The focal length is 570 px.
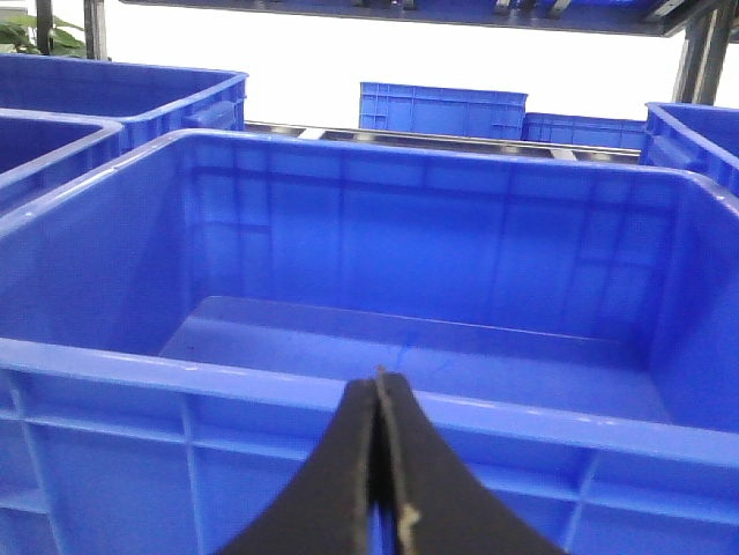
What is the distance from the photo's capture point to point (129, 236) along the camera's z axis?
405 mm

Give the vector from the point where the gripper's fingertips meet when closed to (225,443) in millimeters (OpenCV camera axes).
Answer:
(-53, 32, 88)

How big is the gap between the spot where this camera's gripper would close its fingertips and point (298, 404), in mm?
75

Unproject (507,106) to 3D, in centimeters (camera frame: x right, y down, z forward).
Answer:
(36.4, -40.3, 146.7)

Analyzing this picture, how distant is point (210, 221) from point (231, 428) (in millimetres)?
335

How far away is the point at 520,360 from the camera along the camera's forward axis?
0.48 meters

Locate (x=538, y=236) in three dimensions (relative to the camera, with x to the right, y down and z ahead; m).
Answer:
(0.145, -0.023, 0.479)

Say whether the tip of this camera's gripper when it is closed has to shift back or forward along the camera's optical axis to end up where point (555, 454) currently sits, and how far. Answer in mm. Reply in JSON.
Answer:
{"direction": "forward", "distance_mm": 72}

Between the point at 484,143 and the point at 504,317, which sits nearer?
the point at 504,317

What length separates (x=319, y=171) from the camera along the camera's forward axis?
1.574 ft

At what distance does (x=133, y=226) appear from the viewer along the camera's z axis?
0.41 meters

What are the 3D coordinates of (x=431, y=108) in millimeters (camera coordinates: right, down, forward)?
(170, -407, 1487)

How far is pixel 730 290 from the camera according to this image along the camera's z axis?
0.37 m

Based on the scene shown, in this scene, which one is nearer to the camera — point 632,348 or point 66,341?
point 66,341

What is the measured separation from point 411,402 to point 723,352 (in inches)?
13.62

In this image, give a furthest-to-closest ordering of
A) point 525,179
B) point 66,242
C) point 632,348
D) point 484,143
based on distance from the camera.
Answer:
point 484,143 > point 632,348 > point 525,179 > point 66,242

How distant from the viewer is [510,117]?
1470mm

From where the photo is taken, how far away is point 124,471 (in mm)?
220

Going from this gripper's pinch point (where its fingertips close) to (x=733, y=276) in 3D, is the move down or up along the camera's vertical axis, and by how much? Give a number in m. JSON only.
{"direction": "up", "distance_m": 0.024}

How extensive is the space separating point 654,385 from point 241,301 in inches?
14.25

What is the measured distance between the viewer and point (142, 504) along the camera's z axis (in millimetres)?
228

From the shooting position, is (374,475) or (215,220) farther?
(215,220)

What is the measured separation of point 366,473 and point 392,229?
41.8 cm

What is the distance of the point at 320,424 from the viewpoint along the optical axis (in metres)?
0.20

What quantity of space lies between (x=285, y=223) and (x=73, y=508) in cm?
30.6

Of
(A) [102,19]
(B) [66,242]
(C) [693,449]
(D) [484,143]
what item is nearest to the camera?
(C) [693,449]

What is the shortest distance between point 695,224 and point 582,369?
0.14 m
